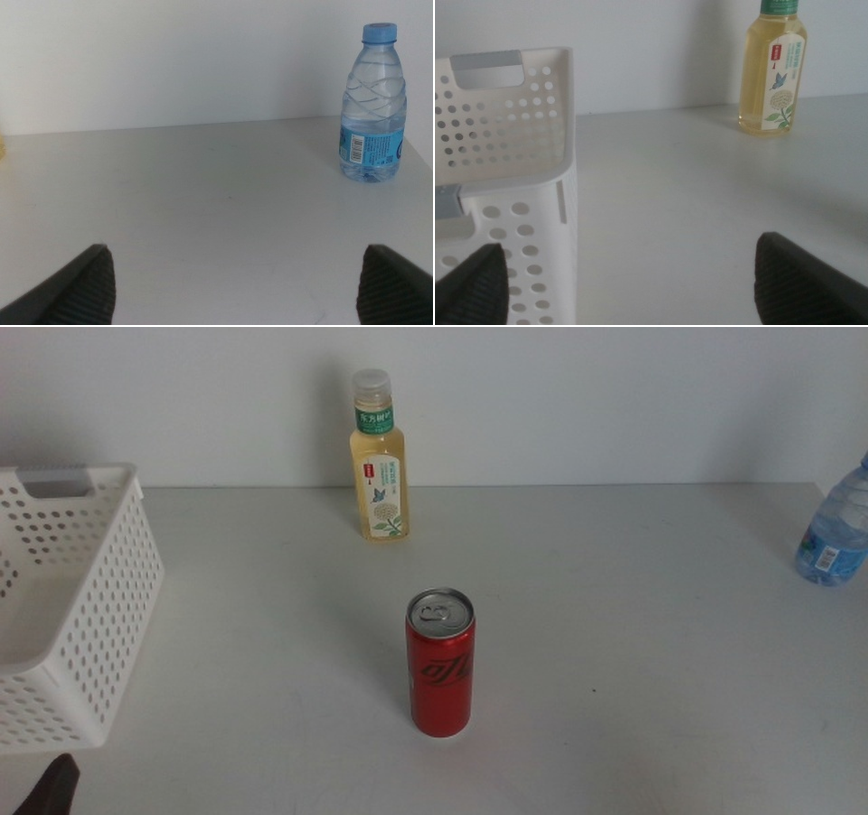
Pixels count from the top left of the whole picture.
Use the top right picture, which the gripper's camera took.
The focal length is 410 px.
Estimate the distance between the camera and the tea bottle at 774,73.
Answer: 0.481m or so.
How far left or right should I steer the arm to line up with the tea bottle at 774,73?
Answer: My estimate is 0.176m right.
